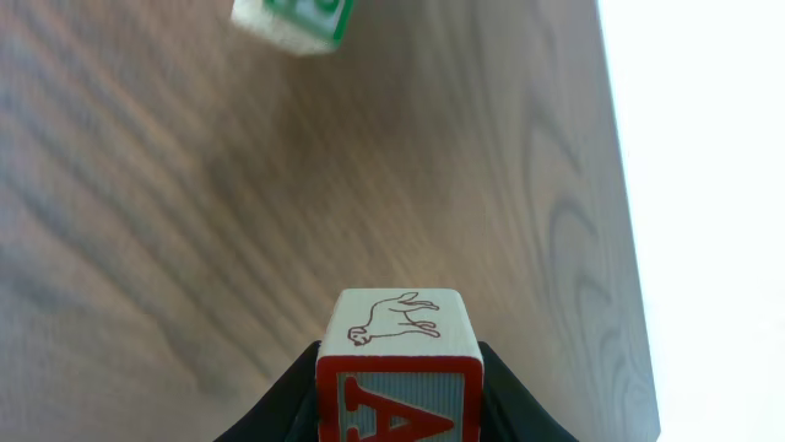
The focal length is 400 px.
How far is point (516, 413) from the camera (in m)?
0.061
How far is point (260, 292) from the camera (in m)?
0.180
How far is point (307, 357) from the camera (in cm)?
8.2
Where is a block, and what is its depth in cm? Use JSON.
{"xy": [399, 361], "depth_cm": 7.0}
